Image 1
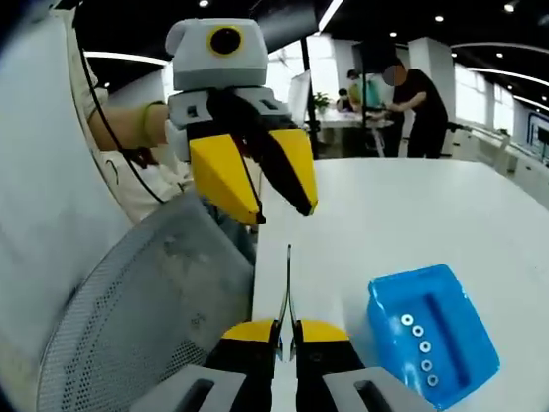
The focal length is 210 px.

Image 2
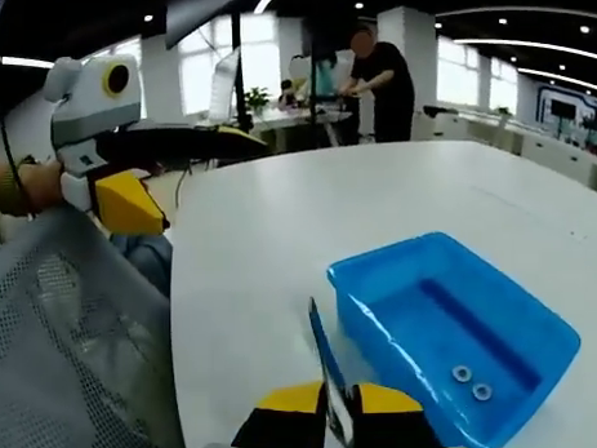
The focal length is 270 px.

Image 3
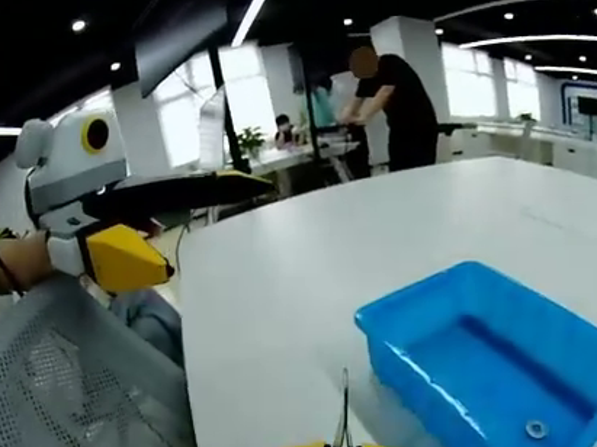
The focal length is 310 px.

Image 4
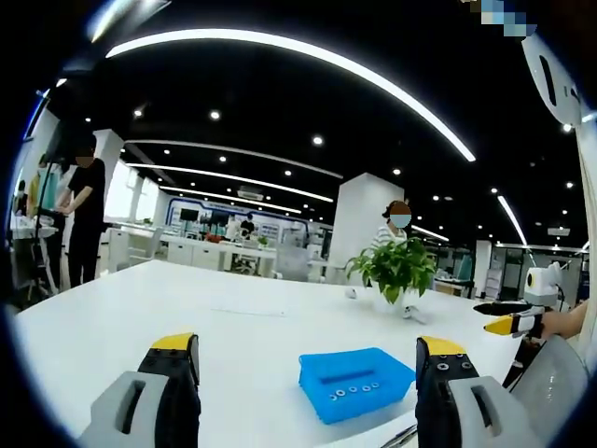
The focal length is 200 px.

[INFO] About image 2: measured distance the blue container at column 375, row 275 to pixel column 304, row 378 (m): 0.101
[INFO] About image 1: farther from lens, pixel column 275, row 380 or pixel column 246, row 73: pixel column 275, row 380
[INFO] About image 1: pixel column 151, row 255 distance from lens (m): 0.193
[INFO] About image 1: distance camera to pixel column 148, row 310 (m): 0.165
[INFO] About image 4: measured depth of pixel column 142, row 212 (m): 4.308
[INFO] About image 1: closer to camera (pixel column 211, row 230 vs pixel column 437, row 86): pixel column 211, row 230
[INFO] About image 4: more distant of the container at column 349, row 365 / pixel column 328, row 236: pixel column 328, row 236
